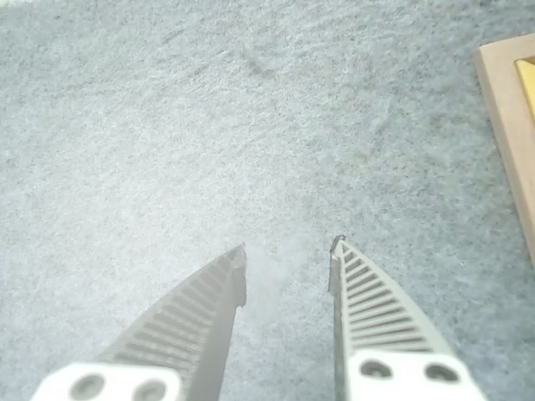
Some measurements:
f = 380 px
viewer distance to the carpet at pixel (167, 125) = 7in
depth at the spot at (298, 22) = 7in
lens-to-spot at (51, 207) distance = 7in
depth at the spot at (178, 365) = 3in
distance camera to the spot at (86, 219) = 7in
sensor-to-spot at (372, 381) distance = 3in
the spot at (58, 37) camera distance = 8in
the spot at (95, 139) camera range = 8in
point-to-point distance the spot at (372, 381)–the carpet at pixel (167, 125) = 6in
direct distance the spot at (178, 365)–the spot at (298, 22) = 6in
